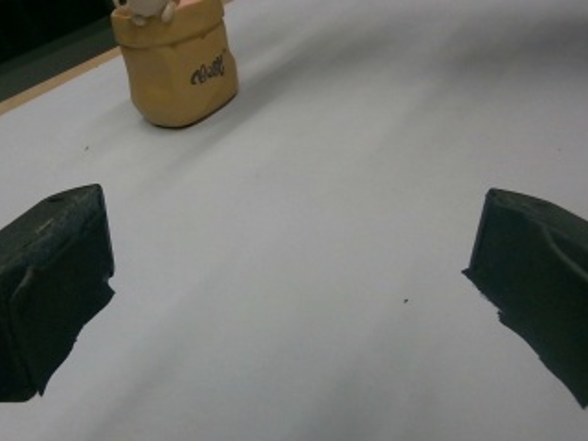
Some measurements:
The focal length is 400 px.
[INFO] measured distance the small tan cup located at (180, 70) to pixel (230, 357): 197 mm
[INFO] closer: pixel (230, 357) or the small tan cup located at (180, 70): pixel (230, 357)
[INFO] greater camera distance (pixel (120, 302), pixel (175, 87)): pixel (175, 87)
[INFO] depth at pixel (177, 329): 165 mm
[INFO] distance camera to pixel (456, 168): 225 mm
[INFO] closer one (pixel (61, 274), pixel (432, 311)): pixel (61, 274)
